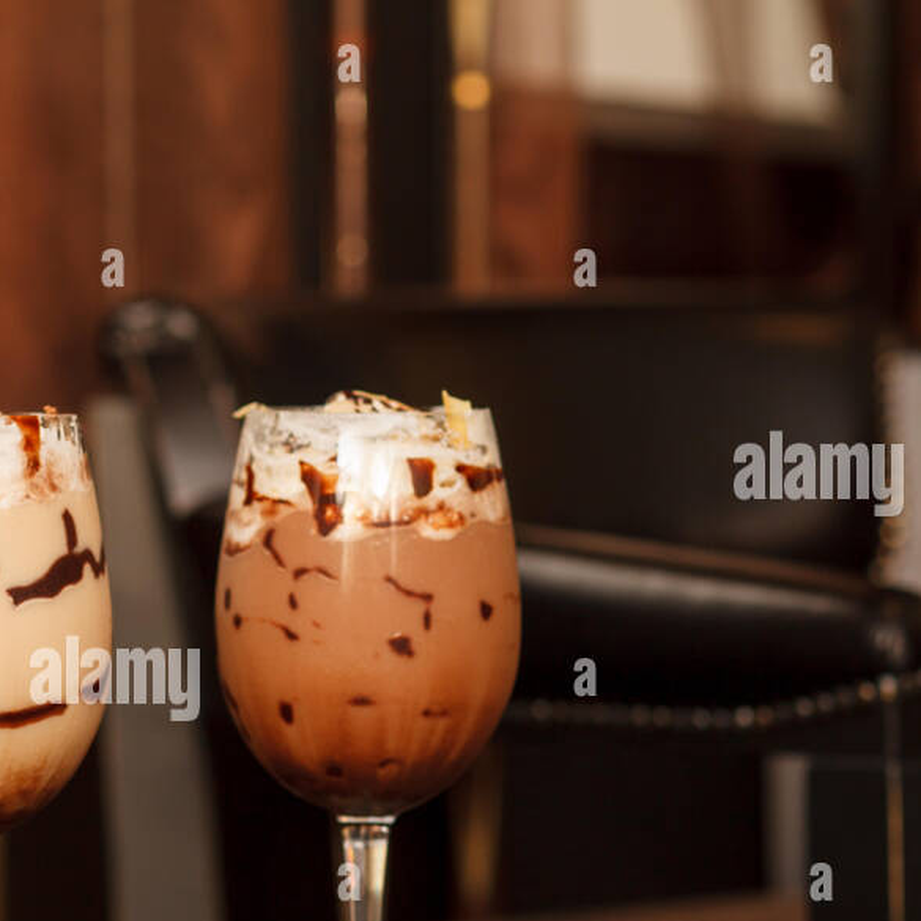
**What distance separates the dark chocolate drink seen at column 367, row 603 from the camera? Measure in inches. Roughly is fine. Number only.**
41

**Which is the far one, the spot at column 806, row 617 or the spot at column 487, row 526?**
spot at column 806, row 617

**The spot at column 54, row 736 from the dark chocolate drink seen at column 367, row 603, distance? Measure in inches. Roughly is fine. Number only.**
4

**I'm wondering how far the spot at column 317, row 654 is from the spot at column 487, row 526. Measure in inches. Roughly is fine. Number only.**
2

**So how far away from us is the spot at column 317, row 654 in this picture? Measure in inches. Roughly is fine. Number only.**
41

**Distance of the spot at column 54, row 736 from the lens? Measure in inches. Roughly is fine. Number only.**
39

